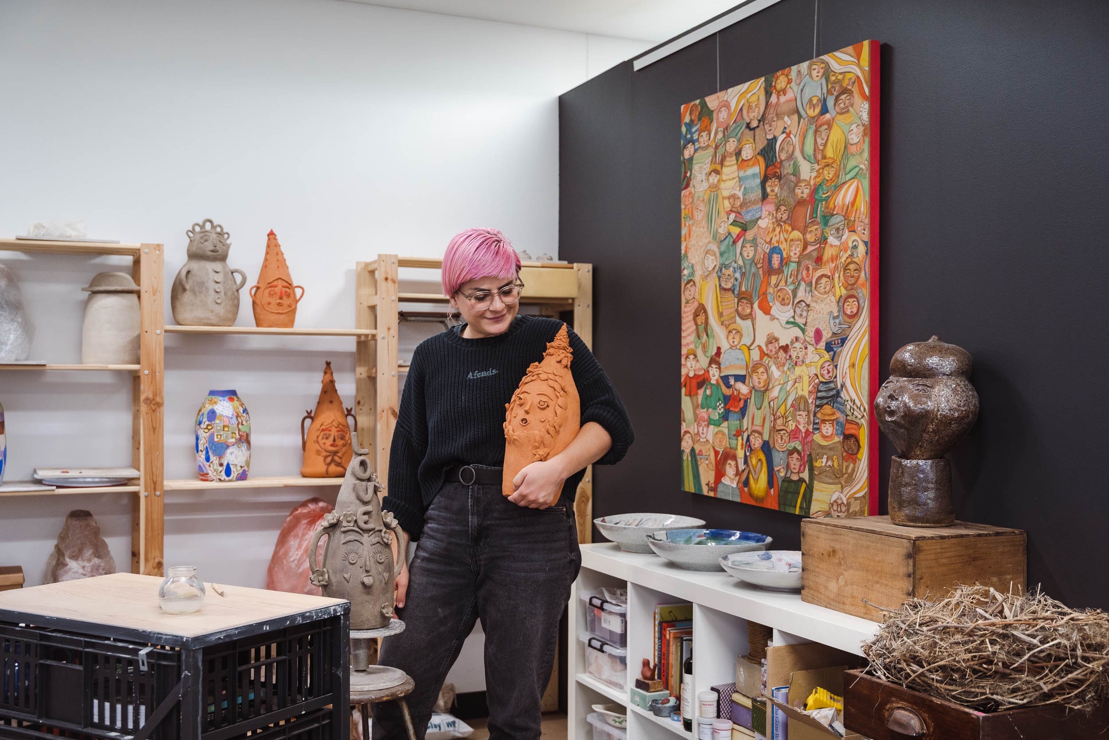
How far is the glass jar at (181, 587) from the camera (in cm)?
150.0
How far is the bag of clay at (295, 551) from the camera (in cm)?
344.1
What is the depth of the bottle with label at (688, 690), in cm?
259.0
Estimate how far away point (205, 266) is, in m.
3.283
